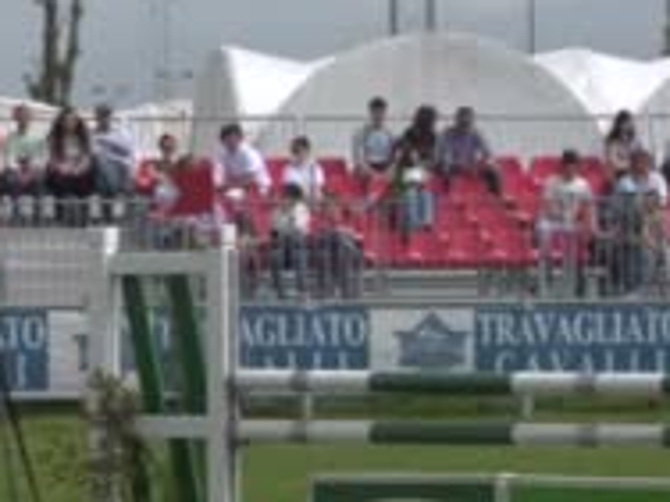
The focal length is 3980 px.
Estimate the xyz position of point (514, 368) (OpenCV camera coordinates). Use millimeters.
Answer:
(1702, 1112, 37598)

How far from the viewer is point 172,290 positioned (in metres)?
17.6

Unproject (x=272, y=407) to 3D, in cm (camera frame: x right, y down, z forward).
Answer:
(-59, 147, 3733)

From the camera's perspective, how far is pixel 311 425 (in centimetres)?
1738

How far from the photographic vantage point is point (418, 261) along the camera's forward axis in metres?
39.0

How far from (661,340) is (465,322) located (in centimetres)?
189

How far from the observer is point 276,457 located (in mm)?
31140

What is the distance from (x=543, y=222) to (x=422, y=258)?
124 cm

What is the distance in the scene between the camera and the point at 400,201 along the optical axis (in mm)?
39043

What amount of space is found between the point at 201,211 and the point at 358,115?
103ft

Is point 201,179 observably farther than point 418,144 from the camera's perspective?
No

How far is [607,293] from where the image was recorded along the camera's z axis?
38799 mm

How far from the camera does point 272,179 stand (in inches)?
1607

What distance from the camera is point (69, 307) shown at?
124 feet

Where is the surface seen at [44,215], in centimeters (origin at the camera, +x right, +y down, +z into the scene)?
(-280, -34, 3836)

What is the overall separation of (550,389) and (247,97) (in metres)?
35.9

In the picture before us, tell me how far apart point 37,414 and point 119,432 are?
20551mm

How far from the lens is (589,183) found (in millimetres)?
40372

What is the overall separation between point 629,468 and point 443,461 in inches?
51.9
